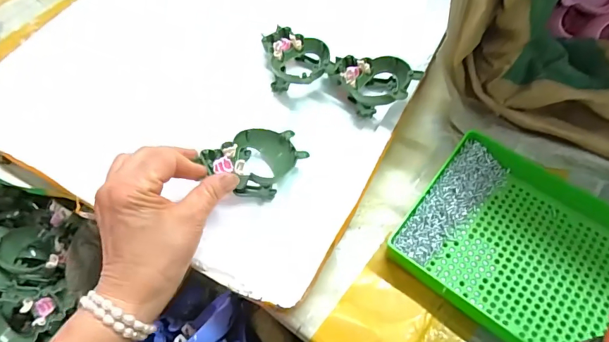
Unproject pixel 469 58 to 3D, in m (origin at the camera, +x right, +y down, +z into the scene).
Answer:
(0.163, -0.111, 0.392)

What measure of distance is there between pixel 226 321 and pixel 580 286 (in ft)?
1.016

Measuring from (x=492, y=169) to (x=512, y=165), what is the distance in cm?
1.9

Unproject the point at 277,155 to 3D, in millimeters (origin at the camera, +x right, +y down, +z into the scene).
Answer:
(-25, -15, 370)

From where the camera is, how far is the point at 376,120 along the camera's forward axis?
39.4 centimetres

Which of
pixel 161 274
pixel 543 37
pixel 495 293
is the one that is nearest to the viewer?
pixel 161 274

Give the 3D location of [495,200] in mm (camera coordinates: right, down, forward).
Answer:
(178, 27, 368)

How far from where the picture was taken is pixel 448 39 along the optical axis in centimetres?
36.9

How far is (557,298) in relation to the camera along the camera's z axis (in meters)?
0.323

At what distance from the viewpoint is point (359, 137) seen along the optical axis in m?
0.388

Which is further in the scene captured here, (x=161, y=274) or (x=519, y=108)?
(x=519, y=108)

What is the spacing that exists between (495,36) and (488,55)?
21mm

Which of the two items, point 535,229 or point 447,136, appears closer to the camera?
point 535,229

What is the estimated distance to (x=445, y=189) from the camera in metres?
0.358

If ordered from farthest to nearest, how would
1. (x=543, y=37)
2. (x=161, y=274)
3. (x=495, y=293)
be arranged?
(x=543, y=37) → (x=495, y=293) → (x=161, y=274)

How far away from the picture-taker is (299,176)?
37.7 cm

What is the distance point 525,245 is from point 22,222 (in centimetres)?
58.7

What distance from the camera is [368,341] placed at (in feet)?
1.063

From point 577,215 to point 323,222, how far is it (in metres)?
0.227

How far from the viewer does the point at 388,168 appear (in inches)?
15.97

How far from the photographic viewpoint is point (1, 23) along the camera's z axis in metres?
0.548

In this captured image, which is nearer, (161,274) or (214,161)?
(161,274)

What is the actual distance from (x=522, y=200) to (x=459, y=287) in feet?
0.348
